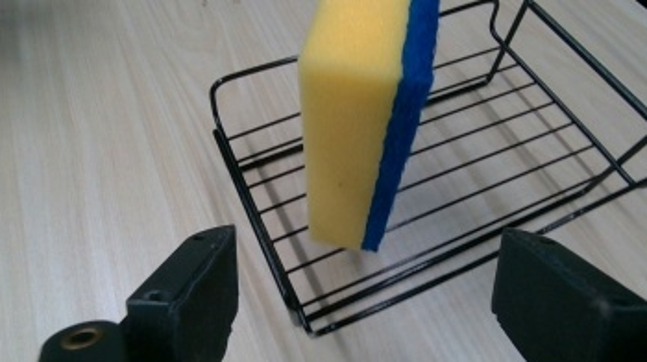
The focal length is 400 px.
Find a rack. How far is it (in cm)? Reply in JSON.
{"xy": [511, 167], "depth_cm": 26.3}
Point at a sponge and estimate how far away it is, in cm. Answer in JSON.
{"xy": [366, 56], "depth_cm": 10.3}
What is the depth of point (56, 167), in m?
0.26
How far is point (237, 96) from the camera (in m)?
0.29
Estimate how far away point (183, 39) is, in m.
0.32
